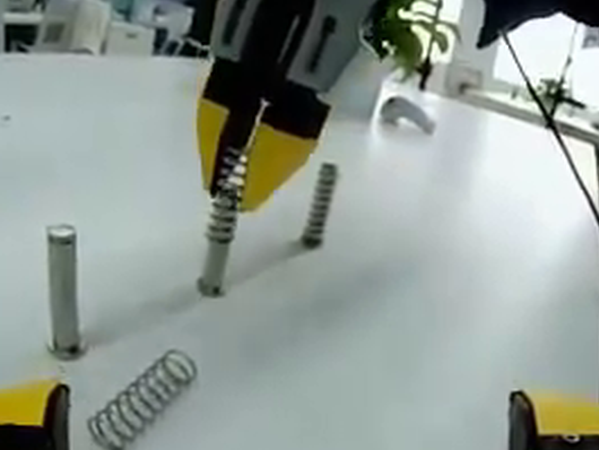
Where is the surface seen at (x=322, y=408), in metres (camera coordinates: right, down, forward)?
(0.009, 0.078, 0.192)

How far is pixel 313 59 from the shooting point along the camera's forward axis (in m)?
0.200

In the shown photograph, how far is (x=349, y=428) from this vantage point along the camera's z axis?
18.3cm

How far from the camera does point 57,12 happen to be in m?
2.408

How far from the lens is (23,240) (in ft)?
0.832

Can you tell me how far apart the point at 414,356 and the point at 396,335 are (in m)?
0.018

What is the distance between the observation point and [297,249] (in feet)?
1.076

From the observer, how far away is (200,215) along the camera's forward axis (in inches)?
13.70

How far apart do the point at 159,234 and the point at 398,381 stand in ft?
0.584

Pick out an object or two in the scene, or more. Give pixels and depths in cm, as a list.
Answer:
- loose spring (145, 399): 17.2 cm

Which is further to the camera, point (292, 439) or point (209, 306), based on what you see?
point (209, 306)

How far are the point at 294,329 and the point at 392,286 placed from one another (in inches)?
3.52

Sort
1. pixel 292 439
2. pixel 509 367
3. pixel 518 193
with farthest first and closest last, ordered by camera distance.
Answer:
1. pixel 518 193
2. pixel 509 367
3. pixel 292 439

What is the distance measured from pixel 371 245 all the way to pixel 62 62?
2.878 ft

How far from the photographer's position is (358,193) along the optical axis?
1.547ft

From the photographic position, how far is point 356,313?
26.8 cm

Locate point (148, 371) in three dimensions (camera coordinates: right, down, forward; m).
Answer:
(-0.061, 0.060, 0.181)

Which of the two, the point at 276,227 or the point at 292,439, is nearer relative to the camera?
the point at 292,439
